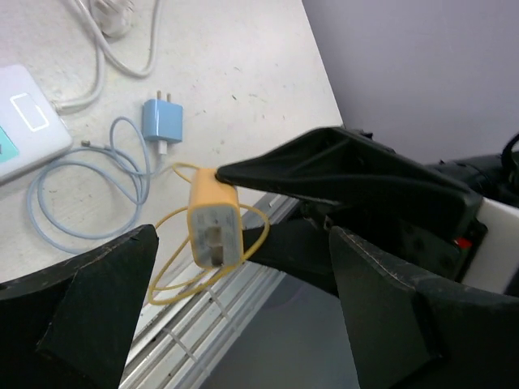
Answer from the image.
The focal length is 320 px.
To push the power strip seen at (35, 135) toward the gripper, which side of it should your hand go on, left or right, as seen from the camera?
=> left
If the photo were a map with north at the top, would the yellow plug be south of the power strip?
=> yes
Would a gripper moving from the power strip to the yellow plug need to go leftward in the frame?
=> no
If pixel rows were numbered from the bottom of the photo upward, which of the power strip or the yellow plug would sit on a higher-numbered row?
=> the power strip
If pixel size alone were used to judge real size, would that method overestimate or underestimate the yellow plug relative to the power strip?
=> overestimate
